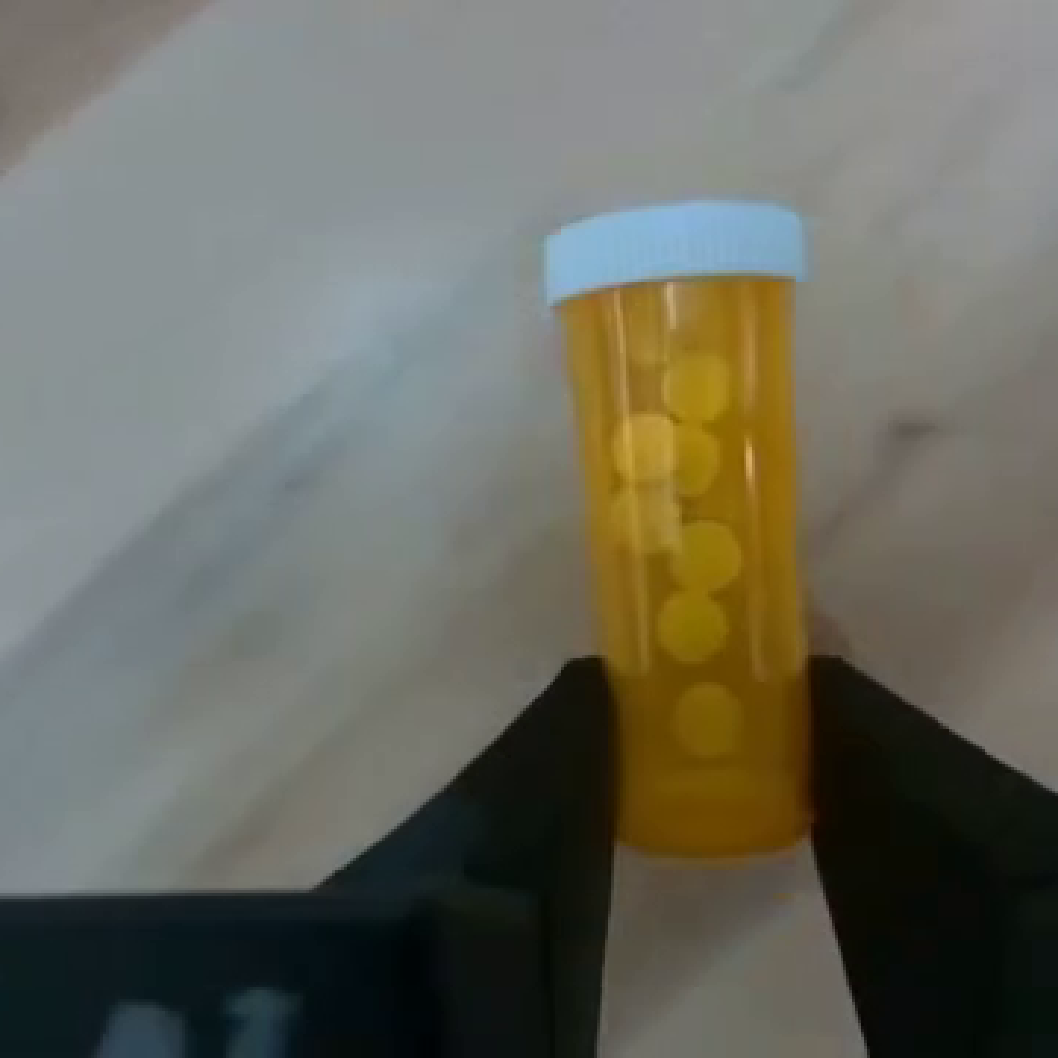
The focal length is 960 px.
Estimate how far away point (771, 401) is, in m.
0.098
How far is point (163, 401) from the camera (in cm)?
11.3
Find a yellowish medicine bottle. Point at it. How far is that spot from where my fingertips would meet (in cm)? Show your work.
Where the fingertips would meet: at (706, 705), depth ≈ 11.0 cm
Yellowish medicine bottle: at (671, 277), depth ≈ 9.3 cm
Forward = object depth - fingertip depth = 9.3 - 11.0 = -1.7 cm
Right of the fingertips ≈ -0.5 cm
Down from the fingertips ≈ -4.5 cm
Distance = √(forward² + right² + down²) = √((-1.7)² + (-0.5)² + (-4.5)²) = 4.8 cm
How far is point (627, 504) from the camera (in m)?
0.098
